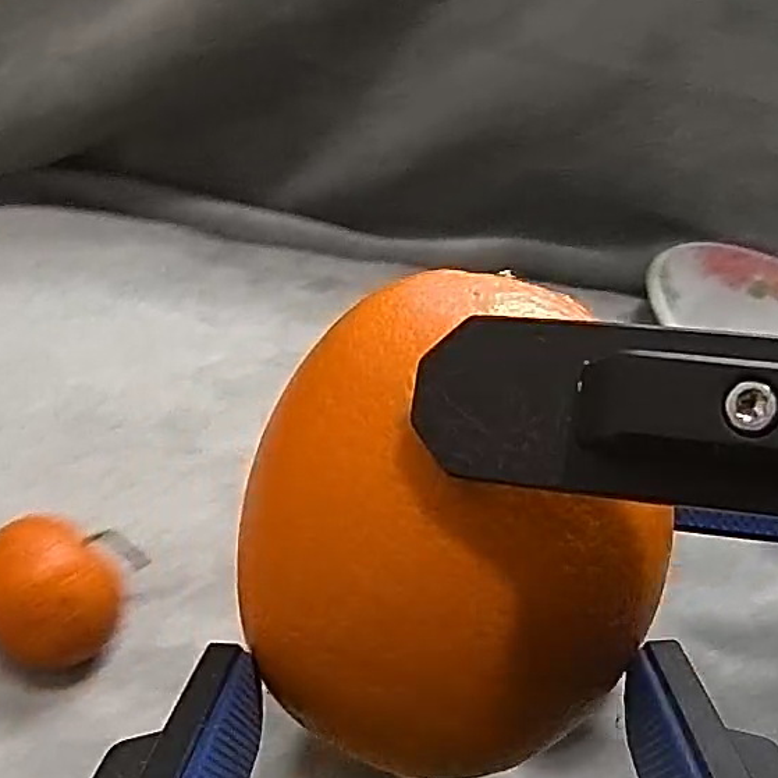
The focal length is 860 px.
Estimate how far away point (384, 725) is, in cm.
10.7
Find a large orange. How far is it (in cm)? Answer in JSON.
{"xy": [433, 622], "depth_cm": 10.1}
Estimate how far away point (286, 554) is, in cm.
10.7
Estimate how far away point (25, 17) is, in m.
0.261
